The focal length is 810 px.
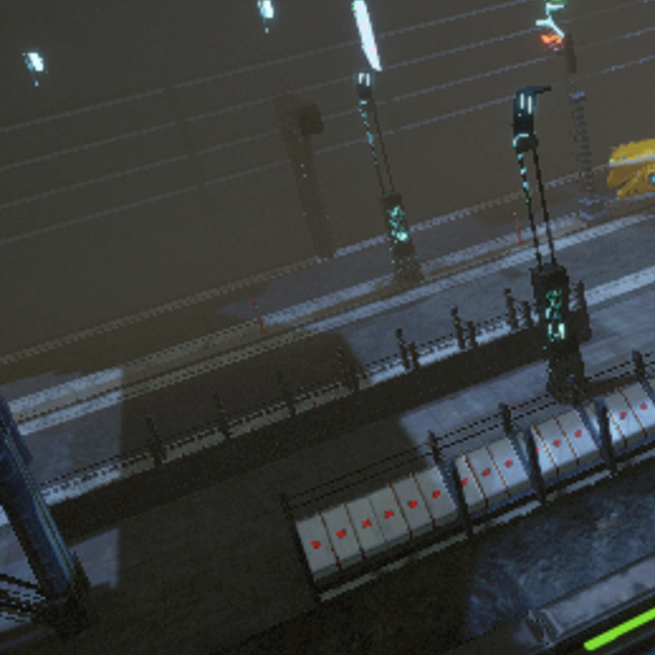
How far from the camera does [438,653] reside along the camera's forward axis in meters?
11.3

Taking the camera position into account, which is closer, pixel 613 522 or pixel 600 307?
pixel 613 522

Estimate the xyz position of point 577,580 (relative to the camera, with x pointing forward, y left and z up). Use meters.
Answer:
(11.55, -3.66, -3.60)

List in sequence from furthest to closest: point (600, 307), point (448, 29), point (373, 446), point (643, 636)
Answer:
point (448, 29)
point (600, 307)
point (373, 446)
point (643, 636)

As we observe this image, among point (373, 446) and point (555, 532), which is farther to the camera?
point (373, 446)

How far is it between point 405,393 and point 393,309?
15.9 ft

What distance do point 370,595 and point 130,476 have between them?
16.8 feet

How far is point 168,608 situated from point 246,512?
2062 mm

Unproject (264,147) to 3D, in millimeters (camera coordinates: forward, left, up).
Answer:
(23704, 1691, 5301)

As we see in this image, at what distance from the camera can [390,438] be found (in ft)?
48.4

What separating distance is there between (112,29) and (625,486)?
57.9ft

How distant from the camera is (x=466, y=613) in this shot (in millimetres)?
11525

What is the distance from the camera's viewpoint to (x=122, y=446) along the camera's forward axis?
17.4 m

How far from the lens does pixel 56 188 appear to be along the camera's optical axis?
2318 centimetres

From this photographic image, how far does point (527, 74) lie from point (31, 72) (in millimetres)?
14219

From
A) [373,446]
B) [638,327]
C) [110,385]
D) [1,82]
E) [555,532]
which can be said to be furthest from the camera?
[1,82]

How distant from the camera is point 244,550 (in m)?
13.2

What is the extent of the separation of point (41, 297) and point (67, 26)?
7430mm

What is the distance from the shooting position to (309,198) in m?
24.1

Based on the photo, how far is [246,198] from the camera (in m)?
24.1

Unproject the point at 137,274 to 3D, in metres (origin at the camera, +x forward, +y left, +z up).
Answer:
(24.46, 5.27, 1.66)

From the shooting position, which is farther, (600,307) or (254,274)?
(254,274)

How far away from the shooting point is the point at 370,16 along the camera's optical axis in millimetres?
23171
